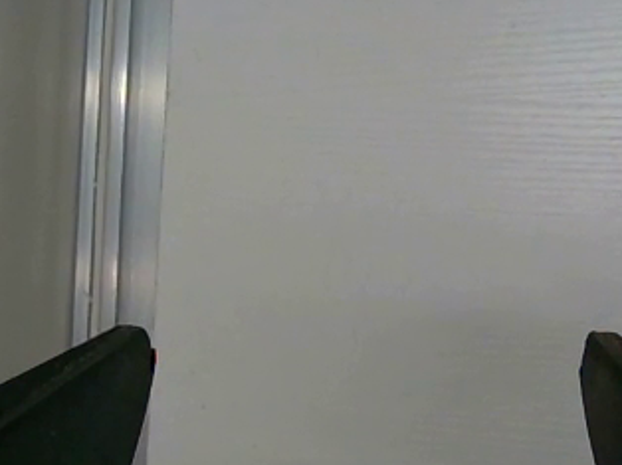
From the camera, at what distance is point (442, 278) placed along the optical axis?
380 mm

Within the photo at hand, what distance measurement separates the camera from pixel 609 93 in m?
0.358

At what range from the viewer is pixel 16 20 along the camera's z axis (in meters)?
0.455

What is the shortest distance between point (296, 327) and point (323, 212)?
0.201ft

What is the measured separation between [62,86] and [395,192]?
0.225m

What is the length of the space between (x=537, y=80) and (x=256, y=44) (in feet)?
0.493

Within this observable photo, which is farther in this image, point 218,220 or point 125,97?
point 125,97

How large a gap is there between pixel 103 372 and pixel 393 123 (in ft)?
0.933

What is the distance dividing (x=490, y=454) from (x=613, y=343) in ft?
0.839

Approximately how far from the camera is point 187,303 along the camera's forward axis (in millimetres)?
428

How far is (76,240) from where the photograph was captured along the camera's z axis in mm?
487

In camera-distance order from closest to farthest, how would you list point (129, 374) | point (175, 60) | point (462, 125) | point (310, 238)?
point (129, 374) → point (462, 125) → point (310, 238) → point (175, 60)

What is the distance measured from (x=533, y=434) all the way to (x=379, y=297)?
0.101 metres

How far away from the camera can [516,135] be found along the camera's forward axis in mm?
372

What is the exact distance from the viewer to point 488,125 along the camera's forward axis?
37.7cm

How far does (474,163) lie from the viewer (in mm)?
378

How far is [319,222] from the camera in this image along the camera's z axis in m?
0.404

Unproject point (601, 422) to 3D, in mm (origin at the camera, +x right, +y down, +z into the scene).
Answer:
(51, 33, 131)

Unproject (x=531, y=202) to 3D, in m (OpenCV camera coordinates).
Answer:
(0.107, -0.014, 0.367)

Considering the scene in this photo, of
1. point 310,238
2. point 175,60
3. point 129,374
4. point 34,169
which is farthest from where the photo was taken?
point 34,169

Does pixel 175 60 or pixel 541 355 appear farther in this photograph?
pixel 175 60

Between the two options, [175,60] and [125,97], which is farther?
[125,97]

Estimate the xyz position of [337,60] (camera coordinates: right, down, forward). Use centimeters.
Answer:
(1.5, -8.9, 40.6)
